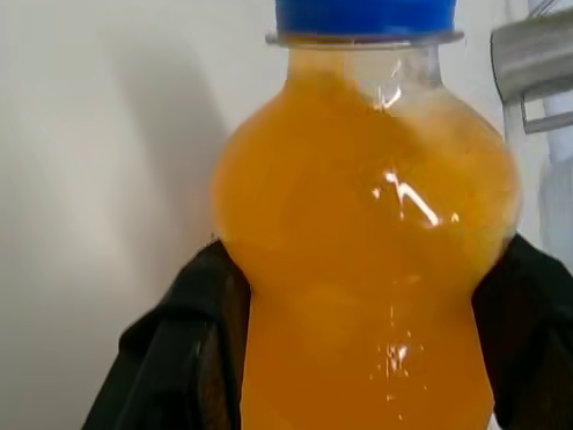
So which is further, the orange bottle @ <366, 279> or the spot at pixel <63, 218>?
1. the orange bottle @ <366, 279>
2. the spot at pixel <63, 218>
2.

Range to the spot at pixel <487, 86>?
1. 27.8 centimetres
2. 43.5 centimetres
2.

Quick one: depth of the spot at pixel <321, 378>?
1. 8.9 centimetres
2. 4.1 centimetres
1.

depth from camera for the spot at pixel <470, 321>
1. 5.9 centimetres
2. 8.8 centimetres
2.

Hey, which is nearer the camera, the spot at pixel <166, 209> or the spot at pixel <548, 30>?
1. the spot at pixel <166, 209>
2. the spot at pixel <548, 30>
1.

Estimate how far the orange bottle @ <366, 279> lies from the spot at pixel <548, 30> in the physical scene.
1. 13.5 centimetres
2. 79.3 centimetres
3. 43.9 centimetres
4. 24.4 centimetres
3.

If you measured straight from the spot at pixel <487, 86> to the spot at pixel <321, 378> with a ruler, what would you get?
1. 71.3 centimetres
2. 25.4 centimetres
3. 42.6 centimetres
3.

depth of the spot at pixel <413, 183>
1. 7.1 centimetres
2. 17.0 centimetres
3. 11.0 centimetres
1.

